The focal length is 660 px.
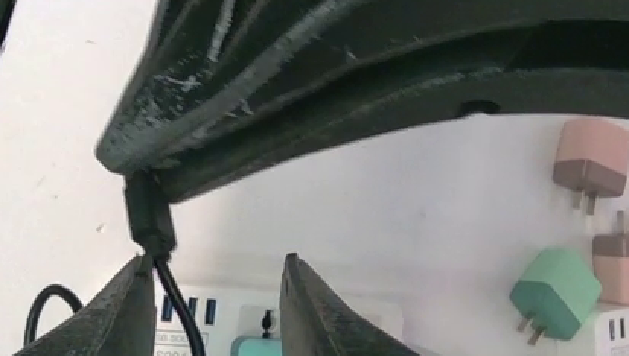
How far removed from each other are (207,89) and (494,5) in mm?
58

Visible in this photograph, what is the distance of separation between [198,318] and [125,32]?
0.500 ft

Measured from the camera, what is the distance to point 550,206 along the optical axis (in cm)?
46.5

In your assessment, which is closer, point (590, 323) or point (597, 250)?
point (590, 323)

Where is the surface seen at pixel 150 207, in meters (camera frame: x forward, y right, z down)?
(0.147, -0.038, 0.007)

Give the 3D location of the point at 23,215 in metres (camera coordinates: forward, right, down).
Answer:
(0.306, -0.143, 0.018)

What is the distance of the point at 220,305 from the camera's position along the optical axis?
320mm

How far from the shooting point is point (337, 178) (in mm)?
390

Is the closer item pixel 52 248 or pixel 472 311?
pixel 52 248

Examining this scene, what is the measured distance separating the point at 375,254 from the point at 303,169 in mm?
69

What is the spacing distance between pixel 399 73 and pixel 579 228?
0.388 m

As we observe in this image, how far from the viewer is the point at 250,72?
0.124 metres

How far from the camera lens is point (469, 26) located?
108mm

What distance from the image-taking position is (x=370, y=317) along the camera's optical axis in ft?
1.177

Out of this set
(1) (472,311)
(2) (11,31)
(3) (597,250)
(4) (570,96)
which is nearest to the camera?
(4) (570,96)

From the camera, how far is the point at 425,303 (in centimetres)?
41.3

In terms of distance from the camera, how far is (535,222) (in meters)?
0.457

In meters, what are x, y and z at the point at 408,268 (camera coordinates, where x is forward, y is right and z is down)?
(0.409, 0.055, 0.055)

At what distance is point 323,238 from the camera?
0.383m

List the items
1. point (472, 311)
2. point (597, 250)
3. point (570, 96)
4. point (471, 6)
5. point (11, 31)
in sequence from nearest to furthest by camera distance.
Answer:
point (471, 6)
point (570, 96)
point (11, 31)
point (472, 311)
point (597, 250)

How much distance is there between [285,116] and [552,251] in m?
0.354

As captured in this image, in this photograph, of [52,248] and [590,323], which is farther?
[590,323]

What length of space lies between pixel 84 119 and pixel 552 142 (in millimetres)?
311
